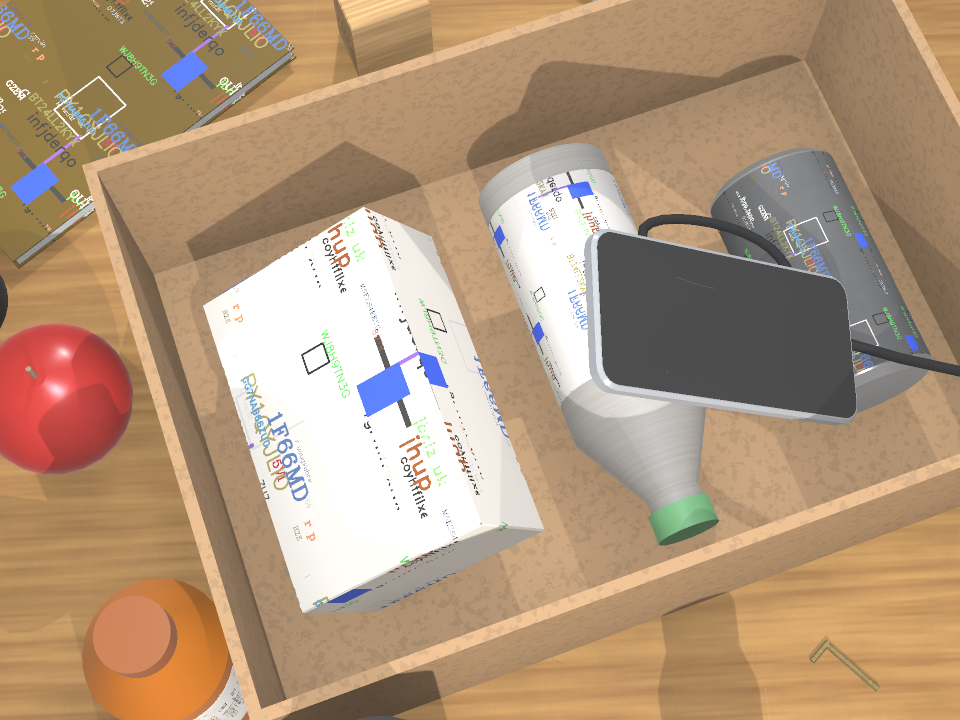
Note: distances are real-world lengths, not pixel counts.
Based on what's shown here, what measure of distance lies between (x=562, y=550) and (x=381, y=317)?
15.2 centimetres

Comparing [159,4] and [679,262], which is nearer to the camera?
[679,262]

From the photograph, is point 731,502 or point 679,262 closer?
point 679,262

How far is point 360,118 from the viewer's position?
69.6 cm

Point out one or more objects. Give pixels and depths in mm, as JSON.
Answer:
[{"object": "bottle", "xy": [161, 656], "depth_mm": 567}]

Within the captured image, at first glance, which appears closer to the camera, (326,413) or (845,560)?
(326,413)

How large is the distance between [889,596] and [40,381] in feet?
1.358

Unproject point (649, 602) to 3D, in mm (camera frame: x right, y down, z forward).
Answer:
(74, 107, 649)

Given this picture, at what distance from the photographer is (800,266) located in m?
0.698

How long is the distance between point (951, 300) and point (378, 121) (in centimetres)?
29.5

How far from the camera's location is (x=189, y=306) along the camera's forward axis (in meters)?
0.762

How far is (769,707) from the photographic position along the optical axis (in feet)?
2.276

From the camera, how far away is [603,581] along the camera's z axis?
0.711 metres

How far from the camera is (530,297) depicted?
70.8 cm

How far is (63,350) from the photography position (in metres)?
0.689

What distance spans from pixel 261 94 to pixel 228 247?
95 millimetres

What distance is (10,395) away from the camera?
2.231 feet

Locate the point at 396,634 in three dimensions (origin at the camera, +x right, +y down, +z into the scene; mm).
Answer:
(-40, 131, 704)
